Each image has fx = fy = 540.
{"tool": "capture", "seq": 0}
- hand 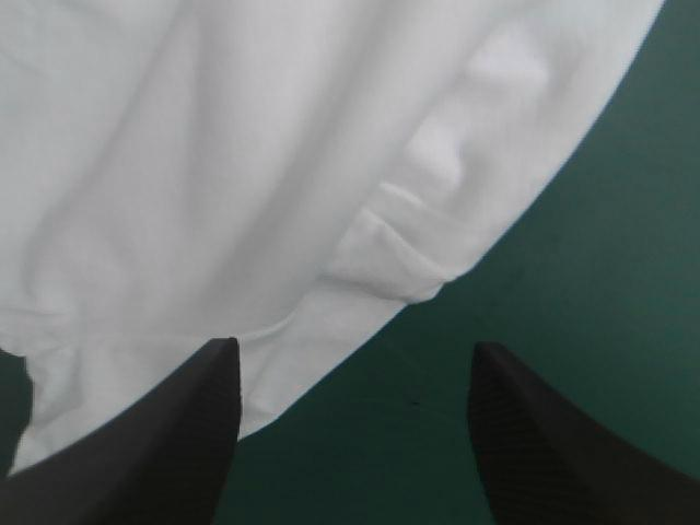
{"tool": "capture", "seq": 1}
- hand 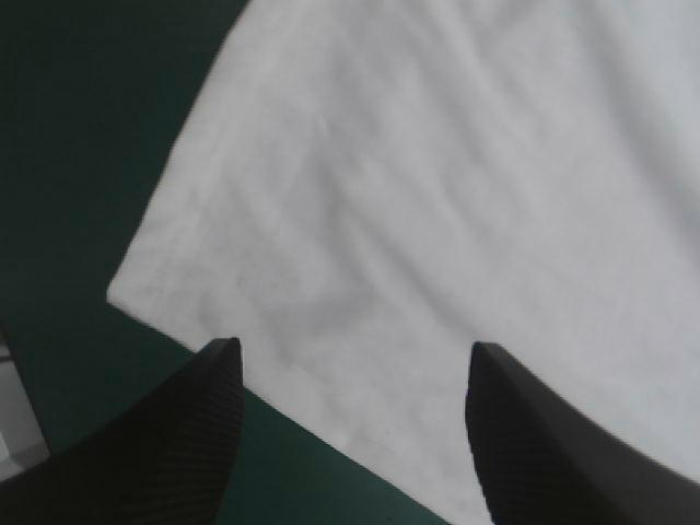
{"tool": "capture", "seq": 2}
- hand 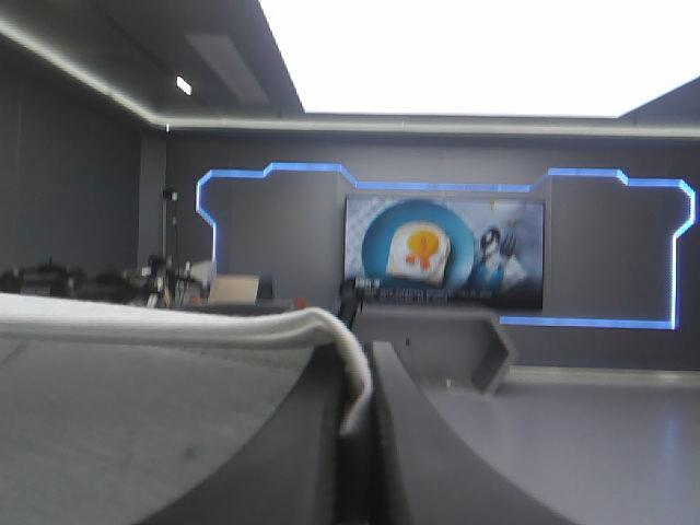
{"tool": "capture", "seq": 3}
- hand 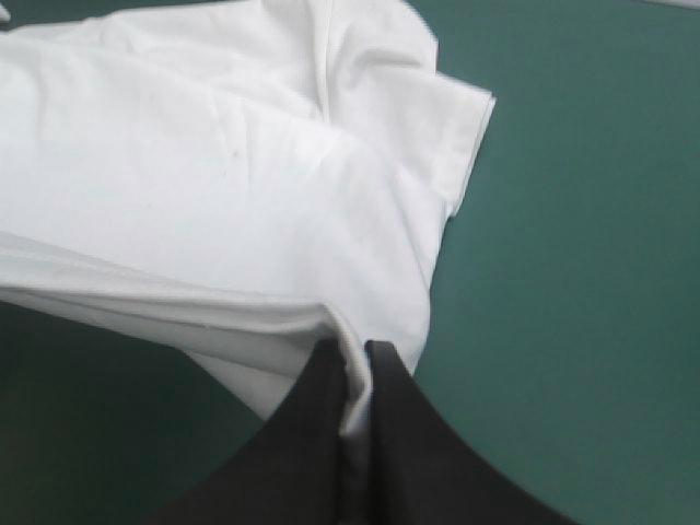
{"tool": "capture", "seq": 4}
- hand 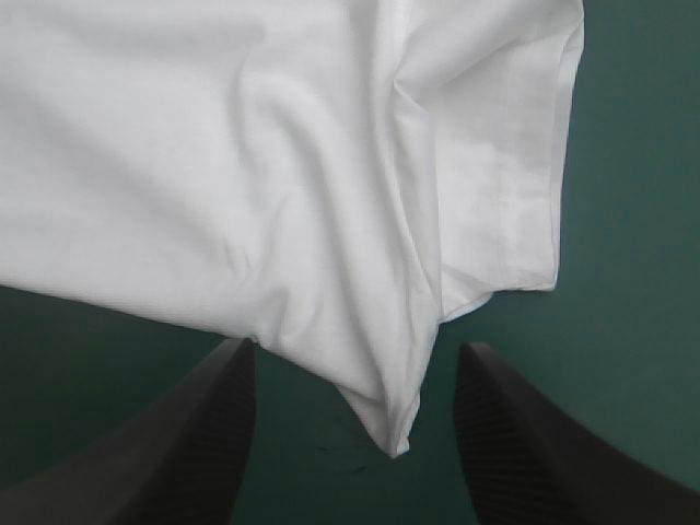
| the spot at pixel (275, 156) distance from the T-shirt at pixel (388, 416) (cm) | 13 |
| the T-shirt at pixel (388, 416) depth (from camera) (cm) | 24 |
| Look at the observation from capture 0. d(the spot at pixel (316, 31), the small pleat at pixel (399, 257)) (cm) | 7 |
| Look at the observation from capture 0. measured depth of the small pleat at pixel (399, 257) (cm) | 16 |
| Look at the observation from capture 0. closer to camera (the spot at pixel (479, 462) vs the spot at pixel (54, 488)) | spot at pixel (54, 488) |
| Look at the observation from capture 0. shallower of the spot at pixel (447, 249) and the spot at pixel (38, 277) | spot at pixel (447, 249) |
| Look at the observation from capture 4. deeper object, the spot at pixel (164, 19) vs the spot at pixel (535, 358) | spot at pixel (164, 19) |
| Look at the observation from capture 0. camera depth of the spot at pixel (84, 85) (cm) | 16 |
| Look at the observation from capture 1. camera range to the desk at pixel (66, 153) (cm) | 24 |
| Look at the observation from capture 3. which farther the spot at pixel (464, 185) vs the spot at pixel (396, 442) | spot at pixel (464, 185) |
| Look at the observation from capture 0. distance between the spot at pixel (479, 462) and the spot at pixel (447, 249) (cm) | 6 |
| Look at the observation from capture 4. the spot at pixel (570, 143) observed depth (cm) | 25 |
